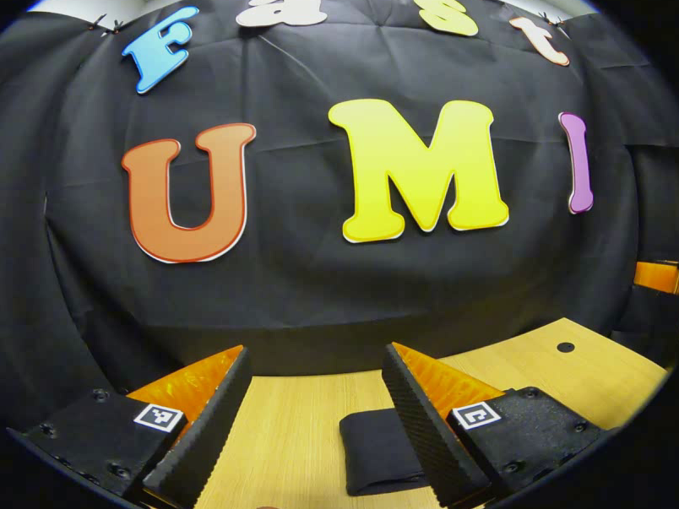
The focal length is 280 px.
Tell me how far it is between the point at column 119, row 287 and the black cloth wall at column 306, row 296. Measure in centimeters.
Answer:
~42.2 cm.
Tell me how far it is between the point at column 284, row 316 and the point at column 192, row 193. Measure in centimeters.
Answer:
~31.5 cm.
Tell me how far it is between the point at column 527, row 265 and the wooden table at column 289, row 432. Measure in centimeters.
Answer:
~61.0 cm.
